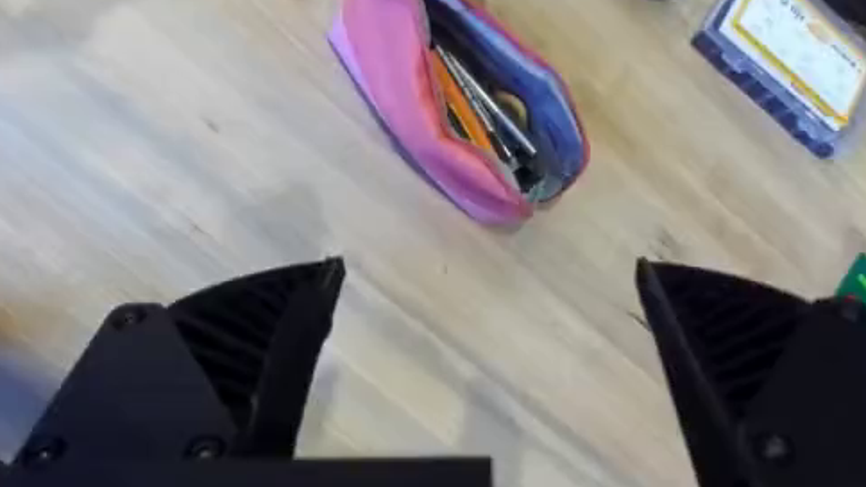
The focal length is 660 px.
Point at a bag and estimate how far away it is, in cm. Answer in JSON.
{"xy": [407, 11], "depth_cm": 45.3}
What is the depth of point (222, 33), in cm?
49.6
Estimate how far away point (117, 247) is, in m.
0.440
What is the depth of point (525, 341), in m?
0.523
